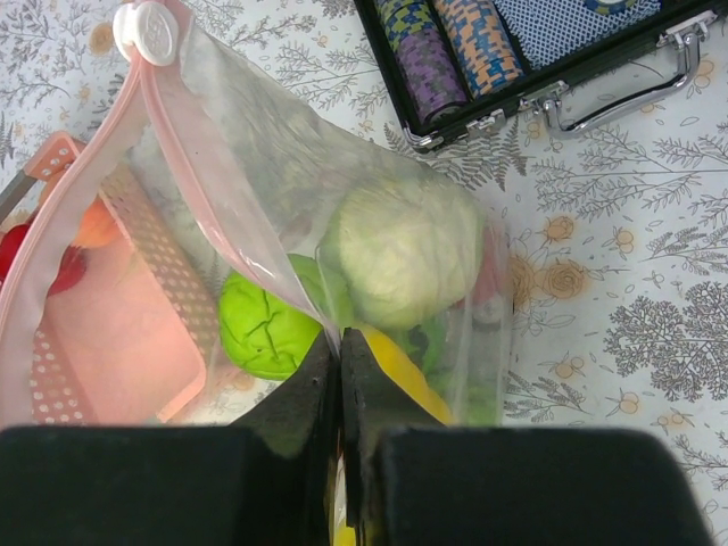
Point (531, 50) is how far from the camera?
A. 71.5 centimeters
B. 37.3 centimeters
B
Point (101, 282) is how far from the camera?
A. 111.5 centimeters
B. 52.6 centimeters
B
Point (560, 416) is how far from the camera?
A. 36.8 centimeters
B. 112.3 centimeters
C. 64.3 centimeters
A
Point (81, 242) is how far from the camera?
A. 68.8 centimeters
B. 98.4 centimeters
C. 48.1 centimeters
C
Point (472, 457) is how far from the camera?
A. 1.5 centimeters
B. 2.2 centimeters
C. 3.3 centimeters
C
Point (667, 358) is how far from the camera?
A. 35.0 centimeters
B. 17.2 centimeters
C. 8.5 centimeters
A
